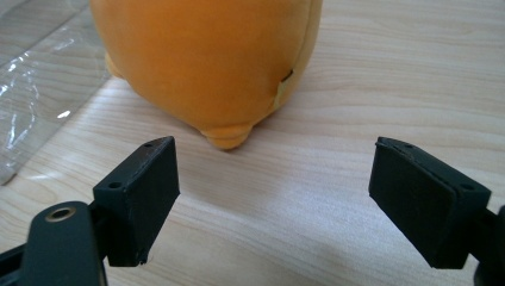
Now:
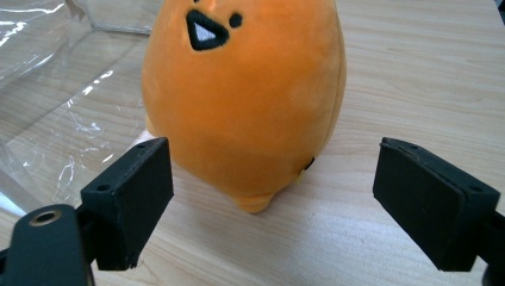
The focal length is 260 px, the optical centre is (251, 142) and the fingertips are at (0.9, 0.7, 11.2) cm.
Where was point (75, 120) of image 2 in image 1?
[30, 74]
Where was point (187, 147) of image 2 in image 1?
[147, 61]
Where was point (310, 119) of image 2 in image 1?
[283, 9]
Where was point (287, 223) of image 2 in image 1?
[269, 159]
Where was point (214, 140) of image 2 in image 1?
[173, 44]
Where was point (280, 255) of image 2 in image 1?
[266, 193]
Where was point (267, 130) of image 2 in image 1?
[233, 25]
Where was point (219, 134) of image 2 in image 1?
[177, 35]
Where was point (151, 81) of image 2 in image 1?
out of view
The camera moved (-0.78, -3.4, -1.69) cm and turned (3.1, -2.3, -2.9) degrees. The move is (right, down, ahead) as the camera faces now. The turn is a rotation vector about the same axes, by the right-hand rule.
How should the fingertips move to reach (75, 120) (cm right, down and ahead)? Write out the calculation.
Same point in image 1: (30, 74)
Lens distortion: small
With the camera's turn undone = (30, 74) rotated by (-3.1, 2.3, 2.9) degrees = (53, 80)
Disparity in y = 80 - 120 = -40 px
Pixels from centre = 80 - 142 = -62 px
Depth = (focal length × move down - pixels from centre × move ahead) / disparity = (260 × (-3.4) - (-62) × (-1.69)) / (-40) = (-884 - 104.78) / (-40) = -988.78 / (-40) = 24.7 cm
Right of the camera ≈ -16.9 cm
Down from the camera ≈ -2.1 cm
Offset = (right, down, depth) - fingertips = (-16.9, -2.1, 24.7) - (0.9, 0.7, 11.2) = (-17.8, -2.8, 13.5) cm
If I closed now, would that point be between the fingertips? no
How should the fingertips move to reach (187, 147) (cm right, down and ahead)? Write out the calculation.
Same point in image 1: (147, 61)
Lens distortion: small
With the camera's turn undone = (147, 61) rotated by (-3.1, 2.3, 2.9) degrees = (164, 73)
Disparity in y = 73 - 147 = -74 px
Pixels from centre = 73 - 142 = -69 px
Depth = (focal length × move down - pixels from centre × move ahead) / disparity = (260 × (-3.4) - (-69) × (-1.69)) / (-74) = (-884 - 116.61) / (-74) = -1000.61 / (-74) = 13.5 cm
Right of the camera = (x - centre x) × depth / focal length = (187 - 251) × 13.5 / 260 = -3.3 cm
Down from the camera = (y - centre y) × depth / focal length = (147 - 142) × 13.5 / 260 = 0.3 cm
Offset = (right, down, depth) - fingertips = (-3.3, 0.3, 13.5) - (0.9, 0.7, 11.2) = (-4.2, -0.4, 2.3) cm
If I closed now, would that point be between the fingertips? no
